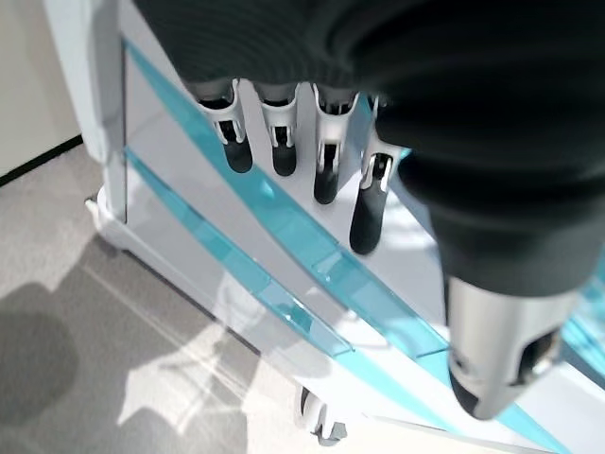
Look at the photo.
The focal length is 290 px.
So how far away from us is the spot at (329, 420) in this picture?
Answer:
About 0.579 m.
